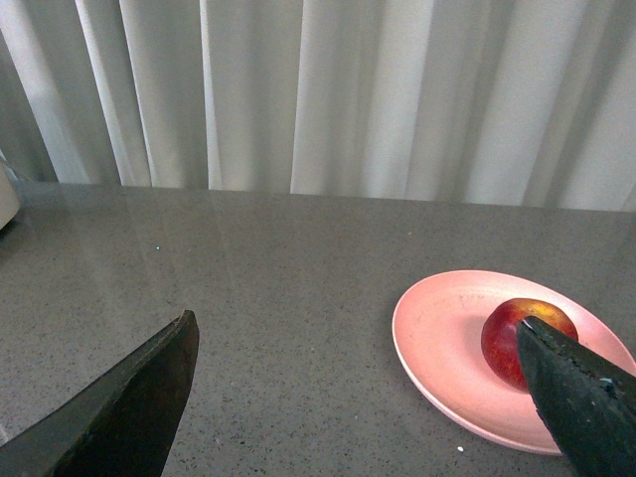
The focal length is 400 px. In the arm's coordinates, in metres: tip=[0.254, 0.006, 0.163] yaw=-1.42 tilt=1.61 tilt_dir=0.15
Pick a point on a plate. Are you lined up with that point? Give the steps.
Plate: at (446, 338)
Where the gripper would land if lowered straight down: below the image
Error right in the image ≈ 0.136 m
Error up in the image ≈ 0.247 m
Image right, in the arm's axes = (cos(yaw), sin(yaw)) = (cos(-1.42), sin(-1.42)) = (0.150, -0.989)
Image up, in the arm's axes = (-sin(yaw), cos(yaw)) = (0.989, 0.150)
Move = error right × image right + error up × image up = 0.136 × (0.150, -0.989) + 0.247 × (0.989, 0.150) = (0.265, -0.097) m
Target = tip + move = (0.254, 0.006) + (0.265, -0.097) = (0.519, -0.091) m
Length of the move = √(0.265² + (-0.097)²) = 0.282 m
Lined up (within 0.02 m)? 0.282 ≥ 0.02, so no
